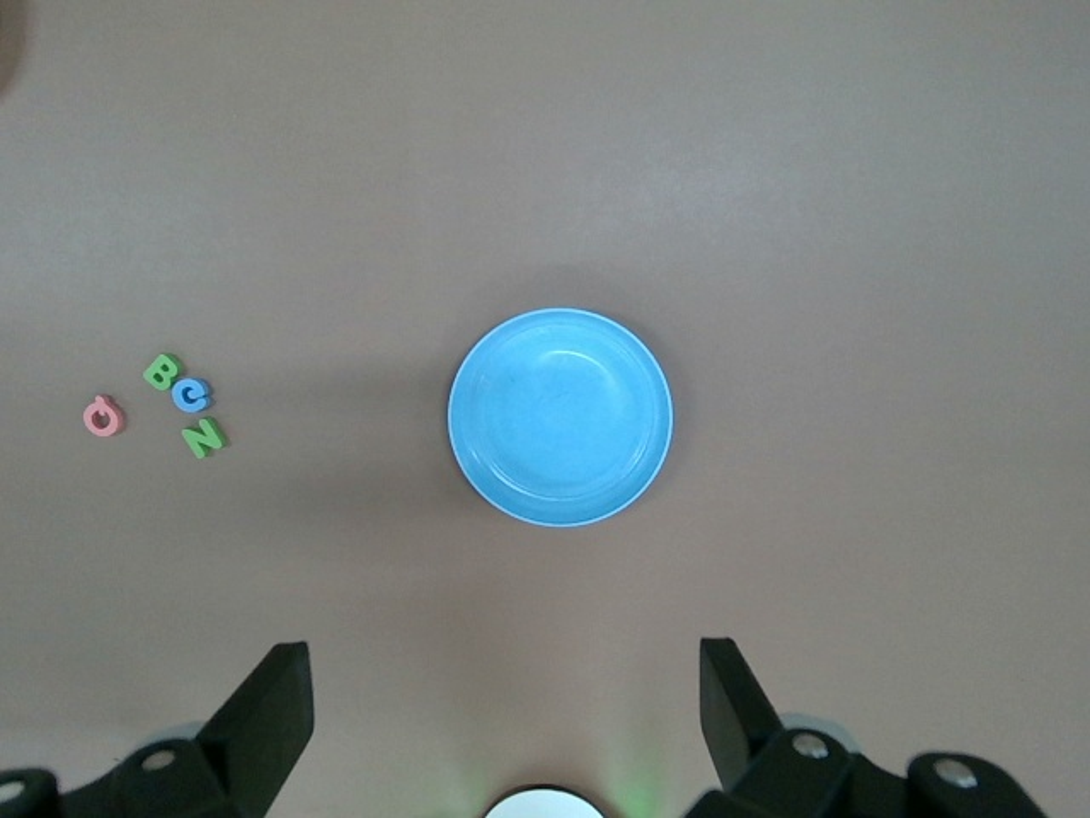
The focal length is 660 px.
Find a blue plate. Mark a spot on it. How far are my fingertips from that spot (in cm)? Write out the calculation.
Where the fingertips would meet: at (505, 651), depth ≈ 16.4 cm
Blue plate: at (562, 409), depth ≈ 60.2 cm
Ahead = object depth − fingertip depth = 60.2 − 16.4 = 43.8 cm
Right of the fingertips ≈ 2.3 cm
Down from the fingertips ≈ -6.1 cm
Distance = √(ahead² + right² + down²) = √(43.8² + 2.3² + (-6.1)²) = 44.3 cm
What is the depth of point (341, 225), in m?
0.577
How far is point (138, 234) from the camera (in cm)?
58.5
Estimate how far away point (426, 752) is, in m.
0.690
